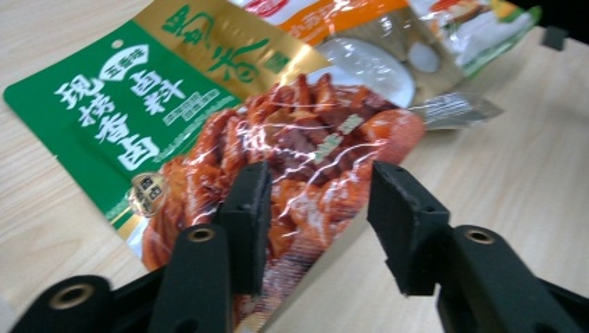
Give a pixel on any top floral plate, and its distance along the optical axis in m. I don't see any top floral plate in this image.
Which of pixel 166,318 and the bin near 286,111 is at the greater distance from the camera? I don't see the bin anywhere in the frame.
